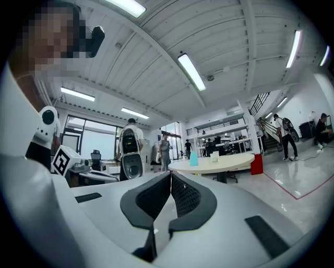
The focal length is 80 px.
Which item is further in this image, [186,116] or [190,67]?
[186,116]

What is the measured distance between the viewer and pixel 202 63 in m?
1.520

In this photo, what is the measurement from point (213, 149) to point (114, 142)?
459.4cm

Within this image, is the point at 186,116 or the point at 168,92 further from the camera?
the point at 186,116

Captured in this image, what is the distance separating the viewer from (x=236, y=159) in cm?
55.6

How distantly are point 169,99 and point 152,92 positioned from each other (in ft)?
2.348

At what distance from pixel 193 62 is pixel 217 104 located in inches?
82.69

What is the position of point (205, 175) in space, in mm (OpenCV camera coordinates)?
(1278, 1530, 2522)

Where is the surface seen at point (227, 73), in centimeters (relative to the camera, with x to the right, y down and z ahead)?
(171.2, -179.3, 170.3)

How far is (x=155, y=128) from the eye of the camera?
5.180m

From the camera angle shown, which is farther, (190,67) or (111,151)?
(111,151)

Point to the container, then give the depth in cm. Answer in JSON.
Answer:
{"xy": [194, 159], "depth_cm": 70.0}

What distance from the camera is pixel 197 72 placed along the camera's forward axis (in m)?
1.461

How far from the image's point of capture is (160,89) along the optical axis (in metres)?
2.352

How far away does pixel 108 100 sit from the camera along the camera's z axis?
2.464 metres

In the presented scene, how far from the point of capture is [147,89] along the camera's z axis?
2.295 meters

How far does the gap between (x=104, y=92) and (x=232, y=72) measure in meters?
3.923

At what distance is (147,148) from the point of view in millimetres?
4465
